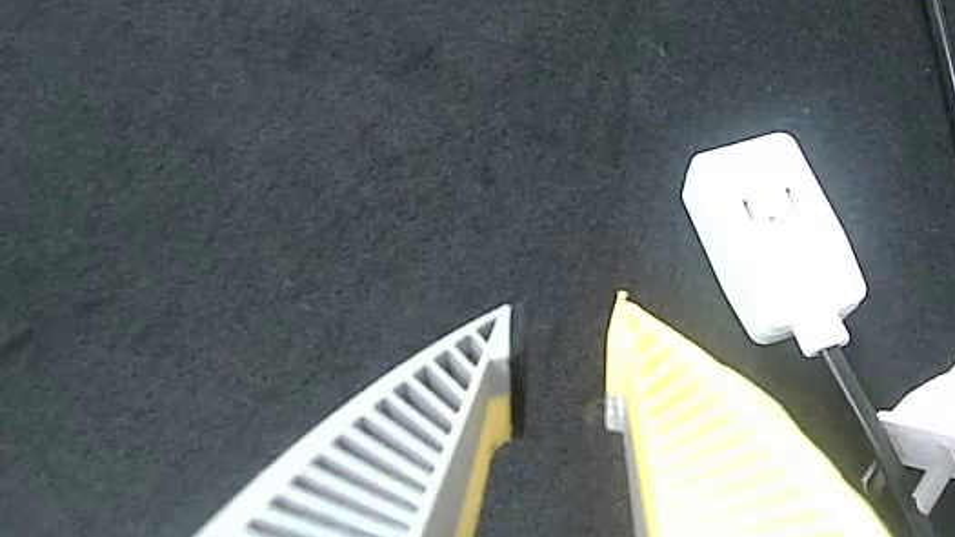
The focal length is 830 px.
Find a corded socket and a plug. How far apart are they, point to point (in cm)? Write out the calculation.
Corded socket: pixel (770, 230), depth ≈ 20.4 cm
Plug: pixel (939, 425), depth ≈ 18.5 cm
Difference in the image plane ≈ 5.4 cm
Depth difference = 20.4 − 18.5 = 1.9 cm
Distance = √(difference in the image plane² + depth difference²) = √(5.4² + 1.9²) = 5.7 cm
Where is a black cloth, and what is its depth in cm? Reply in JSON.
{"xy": [373, 48], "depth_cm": 25.2}
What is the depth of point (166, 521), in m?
0.190
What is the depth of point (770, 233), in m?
0.203
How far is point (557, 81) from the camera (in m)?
0.247
